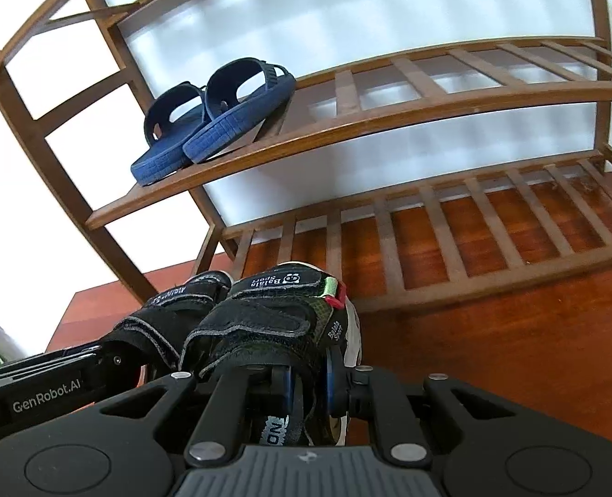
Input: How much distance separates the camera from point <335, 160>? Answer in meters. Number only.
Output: 0.491
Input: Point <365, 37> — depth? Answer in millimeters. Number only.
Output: 377
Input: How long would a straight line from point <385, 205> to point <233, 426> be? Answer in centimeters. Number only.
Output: 45.1
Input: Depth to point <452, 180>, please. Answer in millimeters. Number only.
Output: 475
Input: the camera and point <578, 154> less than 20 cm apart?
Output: No
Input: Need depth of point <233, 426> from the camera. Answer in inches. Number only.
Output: 2.6
